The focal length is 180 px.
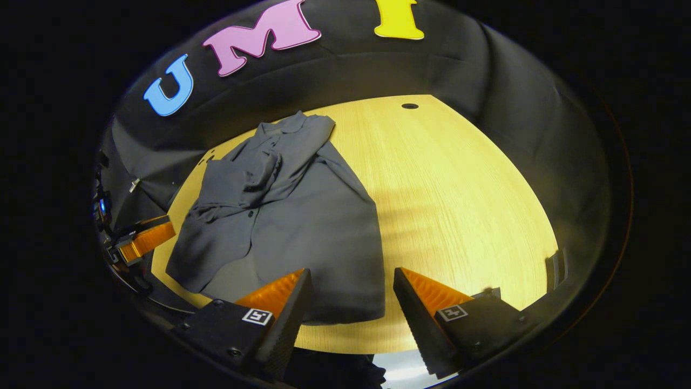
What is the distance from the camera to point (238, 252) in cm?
24.9

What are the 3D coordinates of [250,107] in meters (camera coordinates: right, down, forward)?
(-0.366, -0.396, 0.500)

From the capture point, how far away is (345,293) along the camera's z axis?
176mm

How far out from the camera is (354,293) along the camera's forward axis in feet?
0.570

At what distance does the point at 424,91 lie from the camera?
0.500 meters

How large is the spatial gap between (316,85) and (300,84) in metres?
0.055

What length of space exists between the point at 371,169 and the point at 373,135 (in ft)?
0.439

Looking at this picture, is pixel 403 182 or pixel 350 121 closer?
pixel 403 182

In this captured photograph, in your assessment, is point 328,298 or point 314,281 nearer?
point 328,298

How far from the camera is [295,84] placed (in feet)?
1.461

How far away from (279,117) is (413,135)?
528mm

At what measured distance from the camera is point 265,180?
0.279 metres

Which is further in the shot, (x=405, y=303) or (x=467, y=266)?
(x=467, y=266)

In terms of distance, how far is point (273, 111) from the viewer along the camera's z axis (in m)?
0.548

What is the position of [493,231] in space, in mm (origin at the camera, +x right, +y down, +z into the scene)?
(209, 52, 176)

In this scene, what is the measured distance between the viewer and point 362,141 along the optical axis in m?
0.374

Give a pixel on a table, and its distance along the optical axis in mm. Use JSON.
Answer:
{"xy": [459, 205], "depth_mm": 219}

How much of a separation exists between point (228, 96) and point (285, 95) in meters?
0.229
